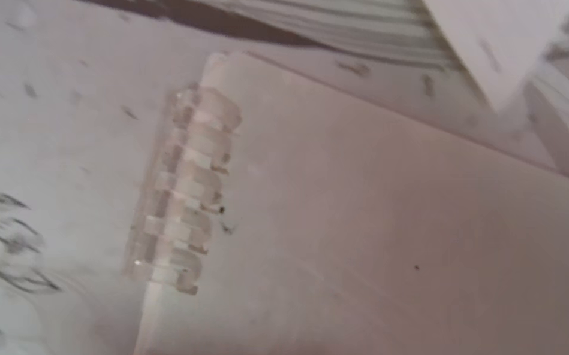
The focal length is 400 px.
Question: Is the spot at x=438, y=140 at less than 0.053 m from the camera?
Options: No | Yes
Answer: No

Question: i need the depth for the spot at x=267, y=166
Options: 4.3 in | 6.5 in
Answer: 4.3 in

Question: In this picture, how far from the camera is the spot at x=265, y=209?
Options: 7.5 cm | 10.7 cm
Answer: 10.7 cm

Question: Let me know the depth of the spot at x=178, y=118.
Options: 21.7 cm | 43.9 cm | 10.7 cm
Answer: 10.7 cm

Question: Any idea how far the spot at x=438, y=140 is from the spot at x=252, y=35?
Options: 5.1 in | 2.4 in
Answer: 2.4 in

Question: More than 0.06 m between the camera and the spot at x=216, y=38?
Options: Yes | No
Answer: Yes

